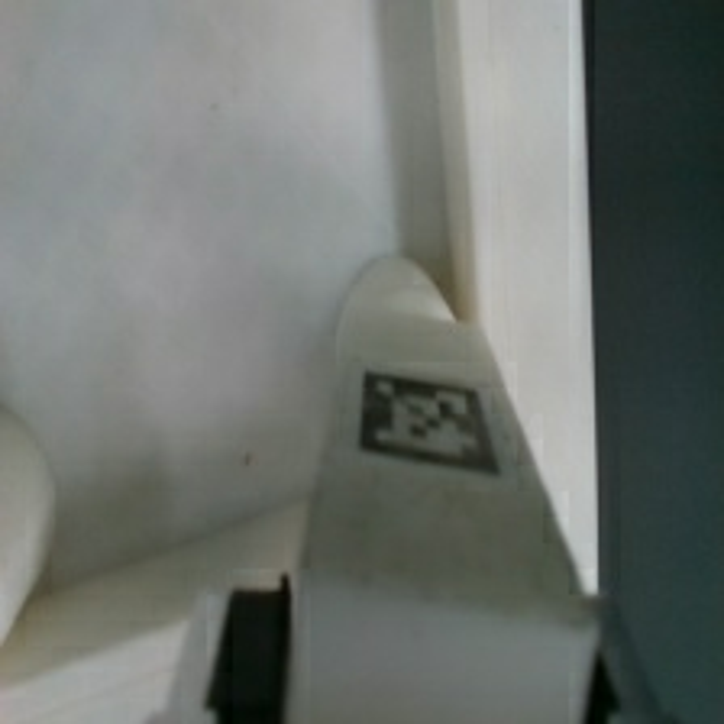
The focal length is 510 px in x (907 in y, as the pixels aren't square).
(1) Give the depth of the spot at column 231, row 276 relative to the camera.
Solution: 0.137 metres
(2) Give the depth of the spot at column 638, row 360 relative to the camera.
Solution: 0.156 metres
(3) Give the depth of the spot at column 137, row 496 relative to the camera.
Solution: 0.145 metres
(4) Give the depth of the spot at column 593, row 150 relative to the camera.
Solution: 0.143 metres
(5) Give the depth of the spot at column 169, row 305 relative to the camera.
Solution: 0.137 metres
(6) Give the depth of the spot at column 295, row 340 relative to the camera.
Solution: 0.142 metres
